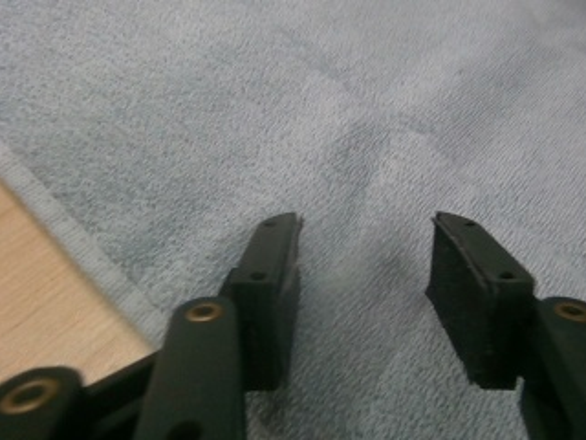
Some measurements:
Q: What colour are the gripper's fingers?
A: Black or very dark grey
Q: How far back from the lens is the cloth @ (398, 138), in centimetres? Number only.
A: 16.3
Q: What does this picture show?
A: A close view of a slightly rumpled blue-grey cloth on a wooden surface, with the two dark fingers of an open gripper in front of it.
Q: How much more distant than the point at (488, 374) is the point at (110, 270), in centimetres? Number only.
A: 3.2
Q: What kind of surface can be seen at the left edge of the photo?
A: Light wood or wood-effect surface
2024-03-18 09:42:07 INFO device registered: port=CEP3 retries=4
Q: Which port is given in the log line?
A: CEP3
